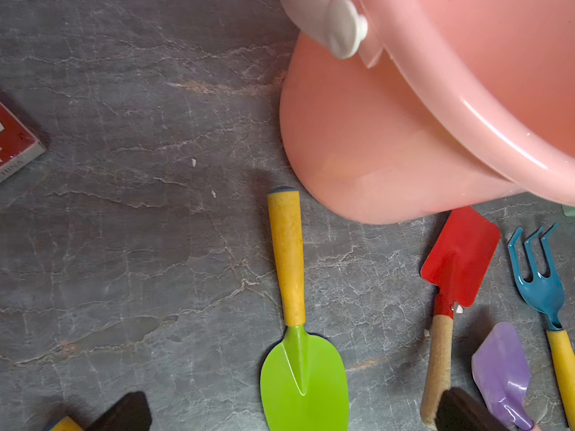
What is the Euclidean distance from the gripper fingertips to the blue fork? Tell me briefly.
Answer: roughly 15.1 inches
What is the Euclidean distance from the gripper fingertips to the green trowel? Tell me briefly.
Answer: roughly 6.4 inches
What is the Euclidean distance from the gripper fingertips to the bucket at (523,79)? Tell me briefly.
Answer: roughly 9.7 inches
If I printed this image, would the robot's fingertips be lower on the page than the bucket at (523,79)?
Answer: Yes.
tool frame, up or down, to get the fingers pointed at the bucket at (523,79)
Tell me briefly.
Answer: Shift up.
